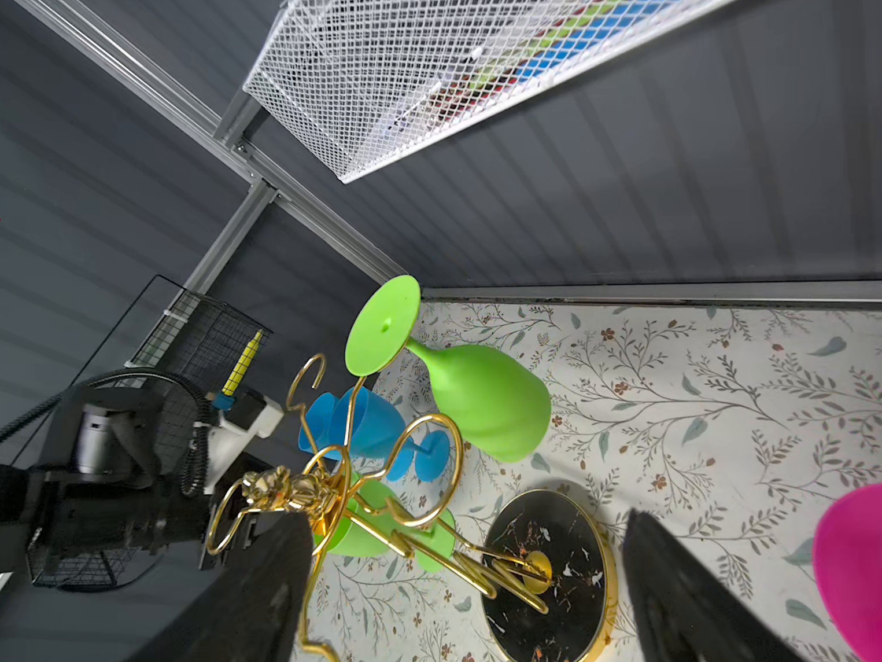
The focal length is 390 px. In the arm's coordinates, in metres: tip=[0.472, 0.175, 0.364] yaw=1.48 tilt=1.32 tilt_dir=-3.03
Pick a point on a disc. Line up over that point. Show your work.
Disc: at (543, 525)
Going straight down, the gripper lands at: (753, 658)
Gap right in the image: about -0.151 m
Gap up in the image: about 0.115 m
Image right, in the arm's axes = (cos(yaw), sin(yaw)) = (cos(1.48), sin(1.48)) = (0.091, 0.996)
Image up, in the arm's axes = (-sin(yaw), cos(yaw)) = (-0.996, 0.091)
Move = gap right * image right + gap up * image up = -0.151 * (0.091, 0.996) + 0.115 * (-0.996, 0.091) = (-0.128, -0.140) m
Target = tip + move = (0.472, 0.175) + (-0.128, -0.140) = (0.344, 0.035) m
Length of the move = sqrt((-0.128)^2 + (-0.140)^2) = 0.190 m
Lined up to begin with (within 0.02 m)? 0.190 >= 0.02, so no
